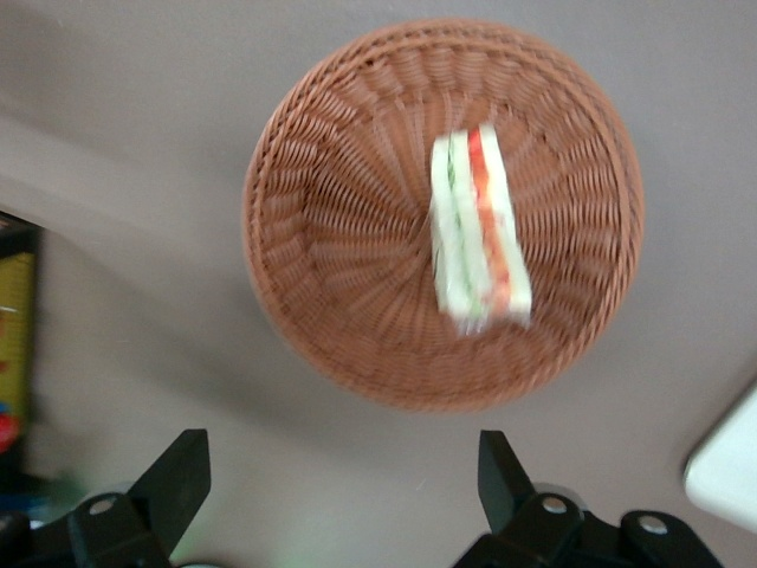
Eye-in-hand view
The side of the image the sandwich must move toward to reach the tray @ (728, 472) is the right.
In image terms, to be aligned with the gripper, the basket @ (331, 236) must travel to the right.
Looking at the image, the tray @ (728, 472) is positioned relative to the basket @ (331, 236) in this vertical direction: down.
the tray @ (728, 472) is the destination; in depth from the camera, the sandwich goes farther
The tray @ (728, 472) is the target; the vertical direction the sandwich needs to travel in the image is down.
